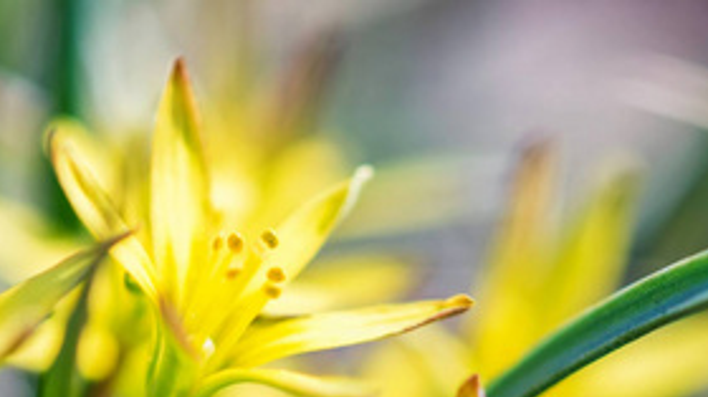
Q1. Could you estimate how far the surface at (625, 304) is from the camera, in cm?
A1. ~9.8cm

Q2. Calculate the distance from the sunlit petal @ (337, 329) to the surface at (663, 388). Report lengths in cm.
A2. ~4.6cm

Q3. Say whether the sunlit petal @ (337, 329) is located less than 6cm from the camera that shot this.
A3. Nope

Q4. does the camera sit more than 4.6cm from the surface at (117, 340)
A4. Yep

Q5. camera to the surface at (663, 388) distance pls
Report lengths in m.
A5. ~0.140m

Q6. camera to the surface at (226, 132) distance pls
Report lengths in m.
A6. ~0.151m

